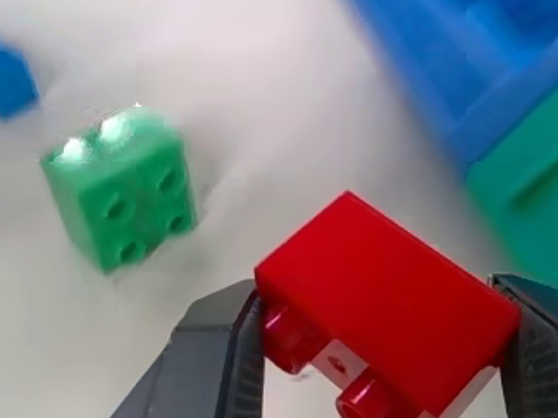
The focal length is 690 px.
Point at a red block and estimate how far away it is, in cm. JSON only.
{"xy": [384, 320], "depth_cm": 9.0}
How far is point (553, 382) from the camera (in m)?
0.076
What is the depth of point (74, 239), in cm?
19.1
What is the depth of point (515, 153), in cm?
16.6
